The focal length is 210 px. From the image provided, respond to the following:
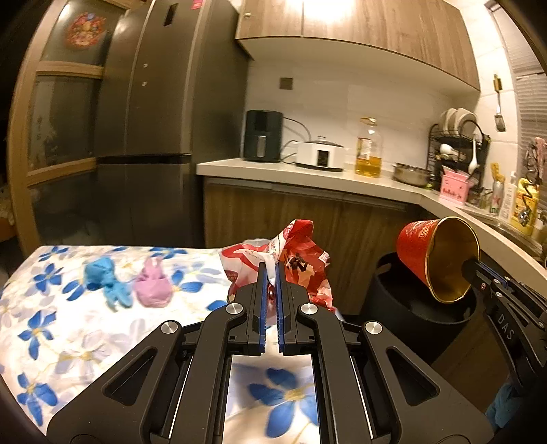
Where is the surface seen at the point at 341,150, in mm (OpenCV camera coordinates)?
(373, -356, 1026)

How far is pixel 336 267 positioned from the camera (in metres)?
0.911

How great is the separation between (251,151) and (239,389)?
1.097m

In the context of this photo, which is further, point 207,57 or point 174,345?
point 207,57

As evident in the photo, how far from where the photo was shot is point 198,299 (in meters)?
0.314

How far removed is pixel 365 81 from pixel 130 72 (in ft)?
4.639

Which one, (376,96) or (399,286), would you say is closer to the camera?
(399,286)

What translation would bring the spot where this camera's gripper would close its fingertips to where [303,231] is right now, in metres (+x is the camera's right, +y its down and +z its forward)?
(0.024, -0.025, 0.023)

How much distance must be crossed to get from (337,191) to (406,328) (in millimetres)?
656

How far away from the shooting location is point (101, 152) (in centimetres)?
85.1

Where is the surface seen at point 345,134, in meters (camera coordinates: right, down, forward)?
(0.483, -0.539, 1.220)

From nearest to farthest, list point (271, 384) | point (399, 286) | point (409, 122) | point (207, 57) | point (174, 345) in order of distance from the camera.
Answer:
point (174, 345)
point (271, 384)
point (399, 286)
point (207, 57)
point (409, 122)

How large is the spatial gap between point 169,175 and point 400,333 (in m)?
0.903

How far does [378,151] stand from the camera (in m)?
1.030

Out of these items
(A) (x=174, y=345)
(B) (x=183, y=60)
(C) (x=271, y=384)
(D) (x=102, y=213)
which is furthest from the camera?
(D) (x=102, y=213)

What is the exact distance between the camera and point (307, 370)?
8.16 inches

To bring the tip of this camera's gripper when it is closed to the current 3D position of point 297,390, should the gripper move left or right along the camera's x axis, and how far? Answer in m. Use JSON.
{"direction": "right", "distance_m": 0.031}

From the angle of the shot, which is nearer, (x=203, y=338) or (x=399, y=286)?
(x=203, y=338)

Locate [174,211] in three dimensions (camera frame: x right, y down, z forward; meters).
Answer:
(-0.421, -0.025, 0.842)

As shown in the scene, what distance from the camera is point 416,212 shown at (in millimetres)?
744

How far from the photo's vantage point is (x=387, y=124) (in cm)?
113.5

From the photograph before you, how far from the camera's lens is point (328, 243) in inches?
34.75

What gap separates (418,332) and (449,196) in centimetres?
83.9

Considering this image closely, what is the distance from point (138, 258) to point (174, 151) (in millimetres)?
520

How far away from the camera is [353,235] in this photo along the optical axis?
84.8 centimetres

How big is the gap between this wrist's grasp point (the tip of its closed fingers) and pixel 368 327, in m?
0.077

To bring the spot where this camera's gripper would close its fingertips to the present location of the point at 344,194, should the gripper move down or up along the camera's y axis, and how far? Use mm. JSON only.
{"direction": "up", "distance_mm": 130}
